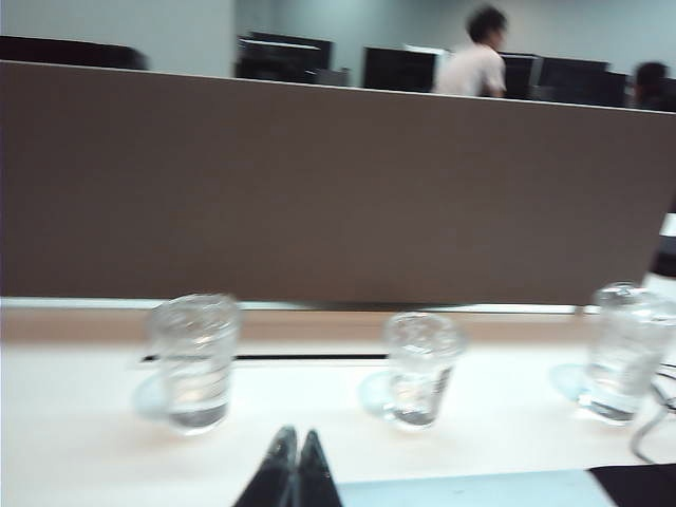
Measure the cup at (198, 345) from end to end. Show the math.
True size ≈ 14.0 cm
Edges: (188, 296), (215, 424)
Size in the image = sqrt((215 - 188)^2 + (424 - 296)^2) = 131 px
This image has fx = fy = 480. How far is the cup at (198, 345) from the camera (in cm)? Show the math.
Distance from the camera = focal length * true size / size in the image = 480 * 14.0 / 131 = 51.3 cm
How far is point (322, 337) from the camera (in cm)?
70.5
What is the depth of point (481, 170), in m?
0.70
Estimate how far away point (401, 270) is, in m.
0.76
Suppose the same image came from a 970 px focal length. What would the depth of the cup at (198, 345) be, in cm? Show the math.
Distance from the camera = focal length * true size / size in the image = 970 * 14.0 / 131 = 103.7 cm
